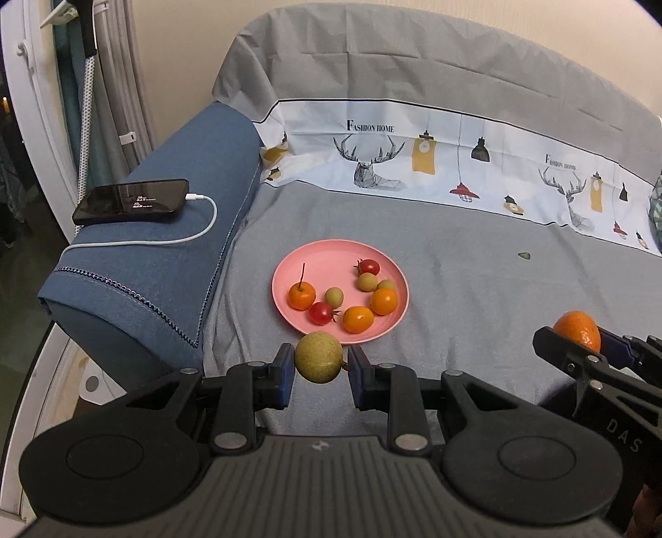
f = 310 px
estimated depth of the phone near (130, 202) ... 0.330 m
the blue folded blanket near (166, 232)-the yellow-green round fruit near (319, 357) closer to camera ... the yellow-green round fruit
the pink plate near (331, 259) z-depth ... 0.503 m
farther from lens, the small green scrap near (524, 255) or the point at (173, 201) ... the small green scrap near (524, 255)
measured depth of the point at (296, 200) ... 0.619 m
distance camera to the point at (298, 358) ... 0.140 m
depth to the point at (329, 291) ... 0.435 m
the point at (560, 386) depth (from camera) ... 0.345 m
